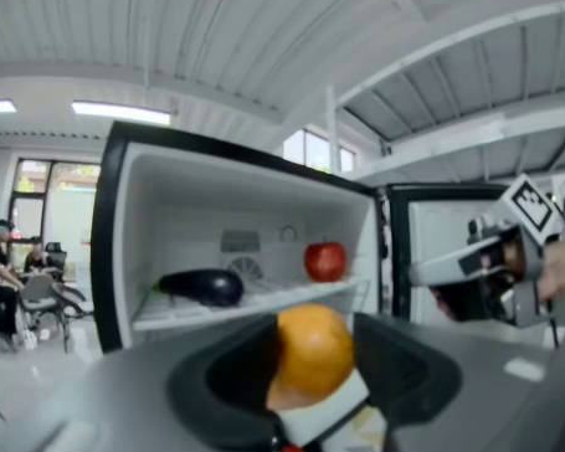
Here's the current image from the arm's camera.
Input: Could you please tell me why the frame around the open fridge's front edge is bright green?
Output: It's actually black, not green.
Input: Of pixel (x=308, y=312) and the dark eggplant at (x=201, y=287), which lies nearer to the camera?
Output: pixel (x=308, y=312)
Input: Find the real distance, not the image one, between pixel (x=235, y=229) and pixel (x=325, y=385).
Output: about 13.7 inches
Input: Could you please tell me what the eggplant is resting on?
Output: A white fridge shelf
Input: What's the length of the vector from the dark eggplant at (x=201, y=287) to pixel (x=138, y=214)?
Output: about 4.0 inches
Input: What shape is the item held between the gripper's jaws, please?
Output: Roughly round
